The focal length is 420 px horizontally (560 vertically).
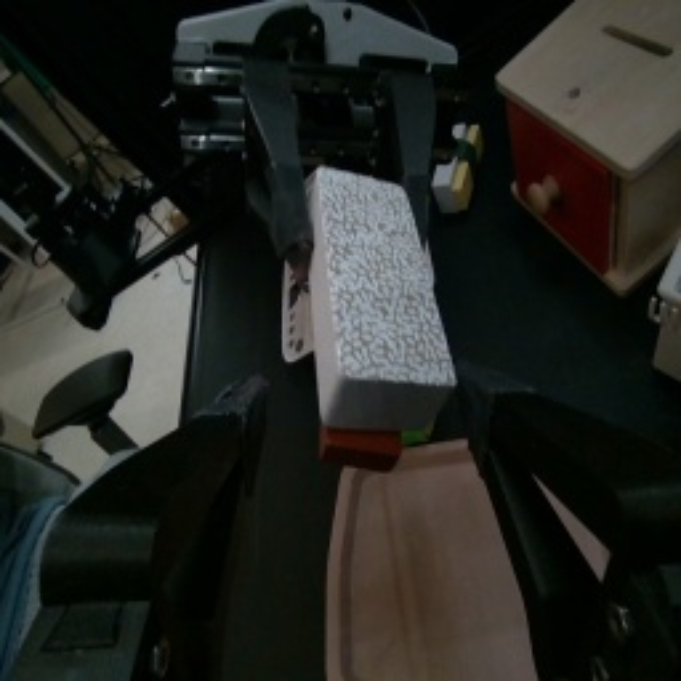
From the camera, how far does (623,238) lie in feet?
0.987

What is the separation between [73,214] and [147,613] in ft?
2.653

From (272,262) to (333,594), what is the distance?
1.229ft

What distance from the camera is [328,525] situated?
354 mm

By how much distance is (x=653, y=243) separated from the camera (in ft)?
1.017

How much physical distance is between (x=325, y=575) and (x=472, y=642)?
4.69 inches

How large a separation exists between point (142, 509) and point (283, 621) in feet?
0.964

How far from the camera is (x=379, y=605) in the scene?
11.61 inches

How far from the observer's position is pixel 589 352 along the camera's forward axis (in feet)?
1.051

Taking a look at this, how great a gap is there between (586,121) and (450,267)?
160 millimetres

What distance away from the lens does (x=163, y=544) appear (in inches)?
2.92

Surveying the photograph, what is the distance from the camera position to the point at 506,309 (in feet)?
1.223

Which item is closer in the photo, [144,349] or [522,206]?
[522,206]

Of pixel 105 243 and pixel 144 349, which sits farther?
pixel 144 349

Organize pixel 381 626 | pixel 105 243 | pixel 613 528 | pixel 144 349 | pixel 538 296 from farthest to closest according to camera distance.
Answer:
pixel 144 349 → pixel 105 243 → pixel 538 296 → pixel 381 626 → pixel 613 528

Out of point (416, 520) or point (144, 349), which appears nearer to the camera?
point (416, 520)

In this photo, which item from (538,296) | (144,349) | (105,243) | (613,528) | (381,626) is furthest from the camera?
(144,349)

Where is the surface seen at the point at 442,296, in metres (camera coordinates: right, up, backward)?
(0.102, 0.034, -0.415)

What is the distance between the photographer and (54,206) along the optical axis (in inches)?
27.58

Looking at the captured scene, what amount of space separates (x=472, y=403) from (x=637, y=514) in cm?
6.3

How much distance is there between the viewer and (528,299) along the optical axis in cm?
36.8

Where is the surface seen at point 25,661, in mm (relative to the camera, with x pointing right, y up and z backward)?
(-49, -37, -65)

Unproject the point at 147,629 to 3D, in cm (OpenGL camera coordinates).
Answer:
(-3.2, -3.6, -6.9)
